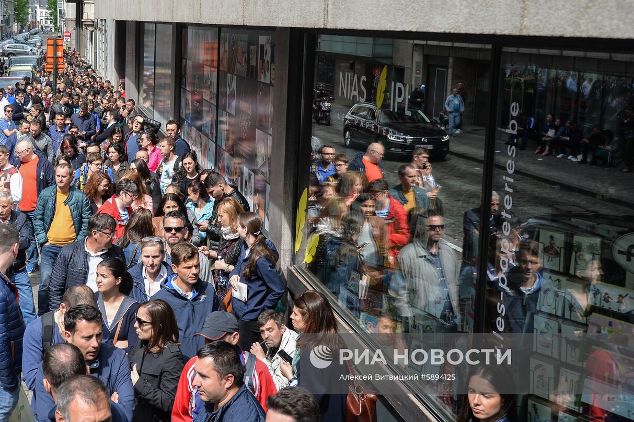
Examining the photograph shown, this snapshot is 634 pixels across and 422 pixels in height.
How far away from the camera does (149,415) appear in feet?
16.9

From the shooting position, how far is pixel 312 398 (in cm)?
403

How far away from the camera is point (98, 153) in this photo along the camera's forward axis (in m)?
10.8

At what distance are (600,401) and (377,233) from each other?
2870mm

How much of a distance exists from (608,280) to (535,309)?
59 cm

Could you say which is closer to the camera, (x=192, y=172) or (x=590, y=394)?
(x=590, y=394)

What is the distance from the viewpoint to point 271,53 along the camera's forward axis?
9759mm

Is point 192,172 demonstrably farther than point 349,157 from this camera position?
Yes

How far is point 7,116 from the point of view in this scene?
17.5 metres

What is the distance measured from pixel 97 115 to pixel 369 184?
13898mm

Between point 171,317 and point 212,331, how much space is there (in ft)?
1.08

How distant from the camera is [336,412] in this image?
5212mm

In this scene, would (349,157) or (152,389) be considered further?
(349,157)

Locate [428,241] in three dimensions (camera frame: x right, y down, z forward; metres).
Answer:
(0.77, 0.21, 5.52)

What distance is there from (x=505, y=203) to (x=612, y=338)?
1.08m

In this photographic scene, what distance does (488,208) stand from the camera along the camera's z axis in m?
4.70

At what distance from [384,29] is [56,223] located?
16.9 ft

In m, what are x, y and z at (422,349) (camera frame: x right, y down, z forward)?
(0.73, 0.97, 5.58)

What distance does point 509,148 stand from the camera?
4.49m

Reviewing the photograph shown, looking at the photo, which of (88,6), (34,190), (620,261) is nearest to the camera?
(620,261)

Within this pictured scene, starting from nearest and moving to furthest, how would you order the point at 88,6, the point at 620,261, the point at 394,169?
the point at 620,261
the point at 394,169
the point at 88,6

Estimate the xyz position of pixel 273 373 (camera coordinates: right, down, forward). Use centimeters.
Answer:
(-29, 110, 539)

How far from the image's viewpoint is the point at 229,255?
736 cm
